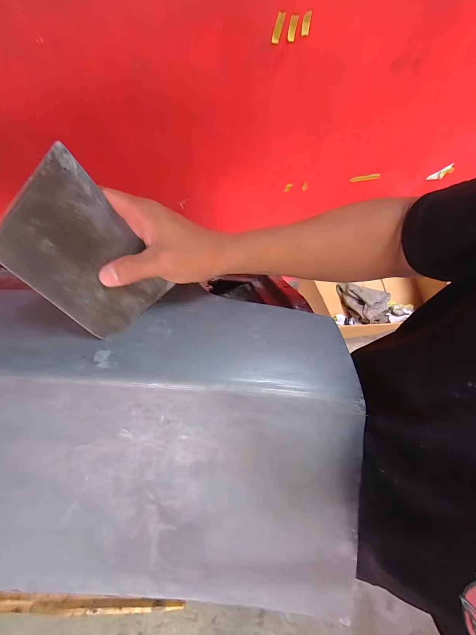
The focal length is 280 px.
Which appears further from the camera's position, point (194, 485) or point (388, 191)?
point (388, 191)

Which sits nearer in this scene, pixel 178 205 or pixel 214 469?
pixel 214 469

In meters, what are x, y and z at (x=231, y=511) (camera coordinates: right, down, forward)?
(-0.007, 0.218, 0.293)

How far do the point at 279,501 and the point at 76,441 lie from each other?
225 mm

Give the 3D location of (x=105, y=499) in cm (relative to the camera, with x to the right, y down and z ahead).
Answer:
(-14.4, 19.8, 27.8)

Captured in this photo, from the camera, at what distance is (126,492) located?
0.903 ft

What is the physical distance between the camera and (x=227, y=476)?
278mm

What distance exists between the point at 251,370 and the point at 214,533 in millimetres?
210

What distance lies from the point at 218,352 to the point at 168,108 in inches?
36.72

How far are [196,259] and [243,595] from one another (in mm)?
425

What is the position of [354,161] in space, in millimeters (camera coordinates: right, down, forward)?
(436, -581, 1113)

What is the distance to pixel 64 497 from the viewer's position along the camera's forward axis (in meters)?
0.275

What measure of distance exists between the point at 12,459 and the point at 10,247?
0.212m

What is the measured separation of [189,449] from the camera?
26.6 cm

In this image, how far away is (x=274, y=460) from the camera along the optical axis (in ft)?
0.919

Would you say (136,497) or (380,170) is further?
(380,170)

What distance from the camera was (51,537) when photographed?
0.290m

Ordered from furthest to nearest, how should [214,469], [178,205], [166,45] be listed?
[178,205] → [166,45] → [214,469]

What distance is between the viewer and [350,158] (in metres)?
1.102

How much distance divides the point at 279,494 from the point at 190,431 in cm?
12.9

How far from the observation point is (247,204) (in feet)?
4.016

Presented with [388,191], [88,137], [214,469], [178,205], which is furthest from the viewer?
[388,191]

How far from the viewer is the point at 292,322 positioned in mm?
300
